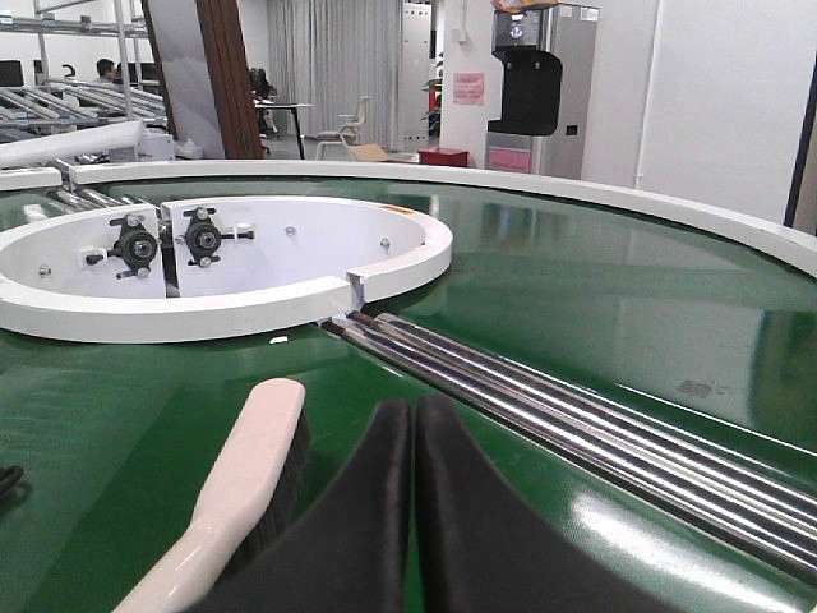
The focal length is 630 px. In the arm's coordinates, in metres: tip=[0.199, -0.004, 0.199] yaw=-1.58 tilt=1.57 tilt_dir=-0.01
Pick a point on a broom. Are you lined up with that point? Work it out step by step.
Broom: at (249, 465)
Spot straight below the gripper: below the image
Error right in the image: about -0.077 m
Error up in the image: about 0.170 m
Image right, in the arm's axes = (cos(yaw), sin(yaw)) = (cos(-1.58), sin(-1.58)) = (-0.009, -1.000)
Image up, in the arm's axes = (-sin(yaw), cos(yaw)) = (1.000, -0.009)
Move = error right * image right + error up * image up = -0.077 * (-0.009, -1.000) + 0.170 * (1.000, -0.009) = (0.171, 0.075) m
Goal = tip + move = (0.199, -0.004) + (0.171, 0.075) = (0.370, 0.071) m
Length of the move = sqrt(0.171^2 + 0.075^2) = 0.187 m
Lined up (within 0.02 m)? 0.187 >= 0.02, so no
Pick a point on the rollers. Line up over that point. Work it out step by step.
Rollers: at (562, 409)
Spot straight below the gripper: below the image
Error right in the image: about 0.133 m
Error up in the image: about 0.336 m
Image right, in the arm's axes = (cos(yaw), sin(yaw)) = (cos(-1.58), sin(-1.58)) = (-0.009, -1.000)
Image up, in the arm's axes = (-sin(yaw), cos(yaw)) = (1.000, -0.009)
Move = error right * image right + error up * image up = 0.133 * (-0.009, -1.000) + 0.336 * (1.000, -0.009) = (0.335, -0.136) m
Goal = tip + move = (0.199, -0.004) + (0.335, -0.136) = (0.534, -0.140) m
Length of the move = sqrt(0.335^2 + (-0.136)^2) = 0.362 m
Lined up before the move (within 0.02 m)? 0.362 >= 0.02, so no
